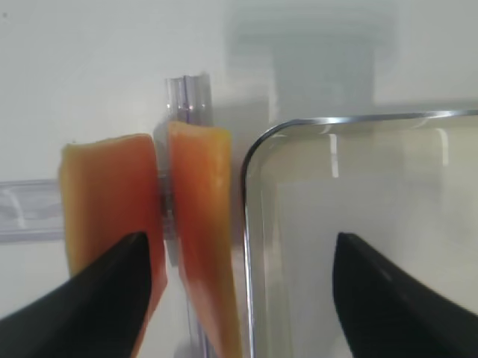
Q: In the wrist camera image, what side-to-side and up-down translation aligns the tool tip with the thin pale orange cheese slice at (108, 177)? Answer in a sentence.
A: Move the gripper 4.5 centimeters to the left and 2.0 centimeters up.
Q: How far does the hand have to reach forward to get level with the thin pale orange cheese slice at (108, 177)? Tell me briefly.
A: 1.2 centimeters.
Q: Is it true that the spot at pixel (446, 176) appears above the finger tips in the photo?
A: Yes.
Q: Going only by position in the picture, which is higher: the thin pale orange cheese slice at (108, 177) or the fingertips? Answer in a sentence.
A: The thin pale orange cheese slice at (108, 177) is higher in the picture.
